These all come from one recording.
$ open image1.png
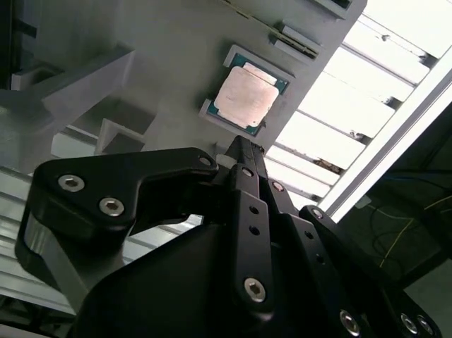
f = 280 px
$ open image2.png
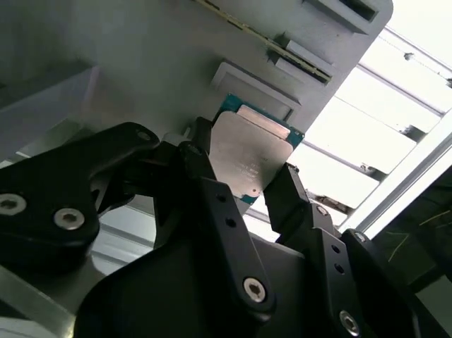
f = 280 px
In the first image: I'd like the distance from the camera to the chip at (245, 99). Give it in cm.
22.9 cm.
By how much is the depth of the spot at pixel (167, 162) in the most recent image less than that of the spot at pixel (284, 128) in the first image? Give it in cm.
15.3 cm.
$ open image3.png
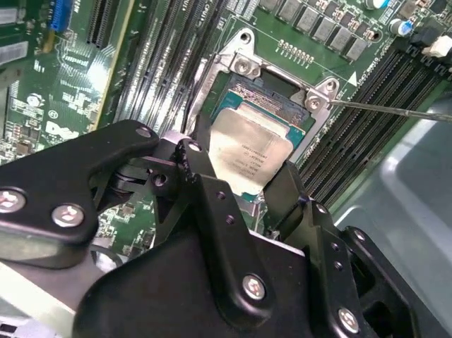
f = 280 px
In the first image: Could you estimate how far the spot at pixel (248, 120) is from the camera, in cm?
23.9 cm.
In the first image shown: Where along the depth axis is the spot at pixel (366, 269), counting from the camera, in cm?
9.6 cm.
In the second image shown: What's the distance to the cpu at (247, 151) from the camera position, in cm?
14.8 cm.
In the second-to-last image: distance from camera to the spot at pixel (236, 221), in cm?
8.2 cm.
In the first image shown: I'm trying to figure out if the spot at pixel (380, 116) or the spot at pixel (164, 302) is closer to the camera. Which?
The spot at pixel (164, 302).
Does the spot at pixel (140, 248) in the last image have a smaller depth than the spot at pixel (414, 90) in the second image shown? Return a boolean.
False
